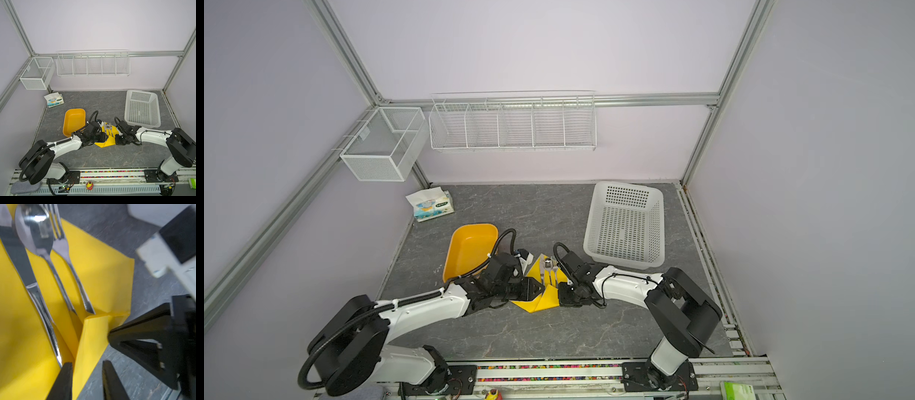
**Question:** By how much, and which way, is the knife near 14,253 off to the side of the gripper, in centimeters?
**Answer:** About 6.2 cm to the left, I think.

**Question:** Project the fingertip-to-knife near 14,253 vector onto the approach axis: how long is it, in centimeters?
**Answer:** Roughly 6.4 cm ahead of the tips.

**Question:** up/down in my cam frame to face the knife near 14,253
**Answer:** It's up.

